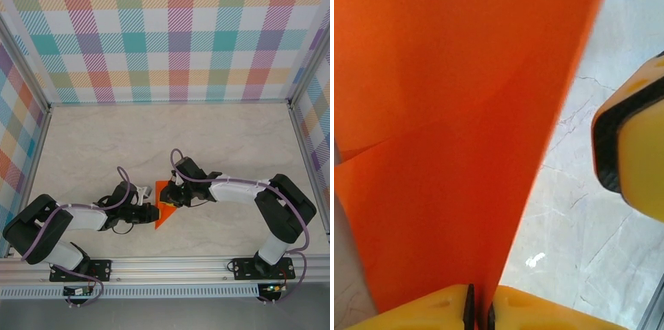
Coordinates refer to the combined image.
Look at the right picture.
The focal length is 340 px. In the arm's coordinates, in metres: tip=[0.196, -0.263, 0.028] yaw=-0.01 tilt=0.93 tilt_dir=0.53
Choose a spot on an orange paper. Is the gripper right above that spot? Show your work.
Orange paper: pixel (438, 123)
Spot straight below the gripper: (445, 290)
Error right in the image ≈ -0.006 m
Error up in the image ≈ 0.050 m
Image right, in the arm's axes = (cos(yaw), sin(yaw)) = (cos(-0.01), sin(-0.01)) = (1.000, -0.010)
Image up, in the arm's axes = (-sin(yaw), cos(yaw)) = (0.010, 1.000)
Move = error right × image right + error up × image up = -0.006 × (1.000, -0.010) + 0.050 × (0.010, 1.000) = (-0.005, 0.050) m
Goal = tip + move = (0.196, -0.263) + (-0.005, 0.050) = (0.191, -0.213) m
Distance to move = √((-0.005)² + 0.050²) = 0.050 m
Lined up (within 0.02 m)? 0.050 ≥ 0.02, so no
